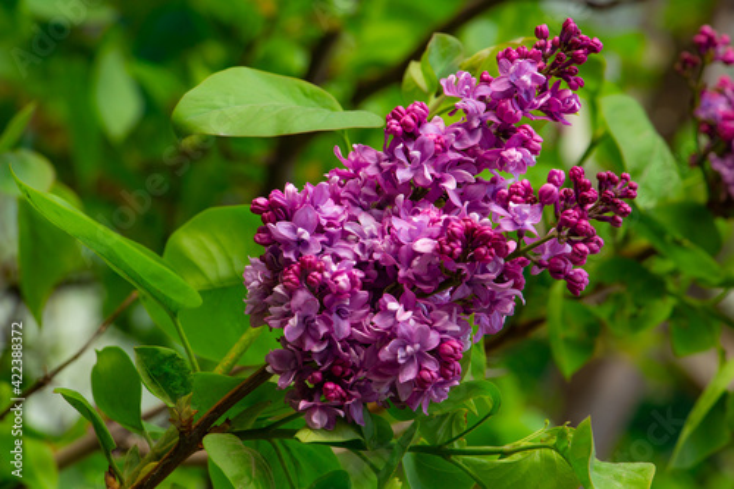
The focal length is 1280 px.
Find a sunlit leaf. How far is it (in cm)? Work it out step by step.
Pixel: (263, 106)
Endpoints: (179, 102), (382, 119)
Size in the image = √((382 − 179)² + (119 − 102)²) = 204 px
True size ≈ 6.3 cm
Distance from the camera = focal length × true size ÷ size in the image = 1280 × 6.3 ÷ 204 = 39.5 cm
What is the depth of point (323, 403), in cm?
35.7
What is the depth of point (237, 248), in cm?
42.7
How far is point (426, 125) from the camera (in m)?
0.367
